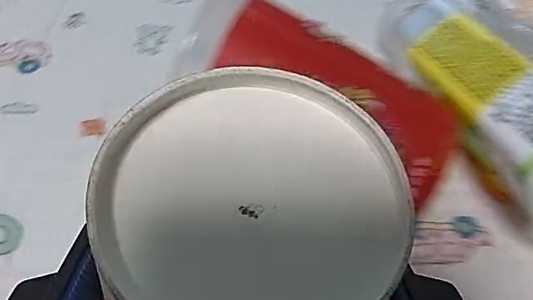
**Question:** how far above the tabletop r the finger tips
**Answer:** The drop is 3.2 in.

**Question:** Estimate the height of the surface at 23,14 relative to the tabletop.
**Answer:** It's 0.0 in up.

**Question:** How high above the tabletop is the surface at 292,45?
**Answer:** Its height is 2.9 in.

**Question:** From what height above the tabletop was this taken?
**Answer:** It's 7.9 in up.

